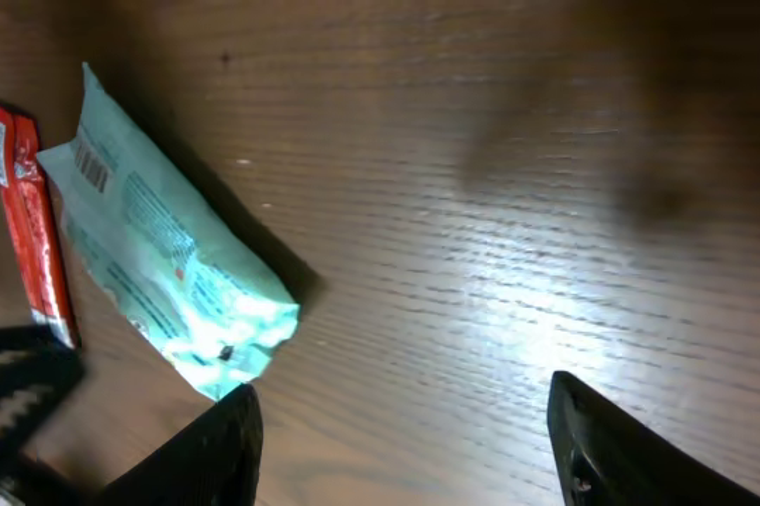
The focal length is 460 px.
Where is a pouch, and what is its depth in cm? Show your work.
Pixel: (159, 267)
Edge pixels: (64, 143), (265, 367)
Size in the image = sqrt((265 - 64)^2 + (367 - 143)^2) = 301 px
Real size ≈ 12.5 cm
Depth = focal length * real size / size in the image = 460 * 12.5 / 301 = 19.1 cm
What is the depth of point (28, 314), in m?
0.316
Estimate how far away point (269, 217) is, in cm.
17.0
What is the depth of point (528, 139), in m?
0.117
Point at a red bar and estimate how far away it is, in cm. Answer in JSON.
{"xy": [31, 226], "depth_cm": 24.6}
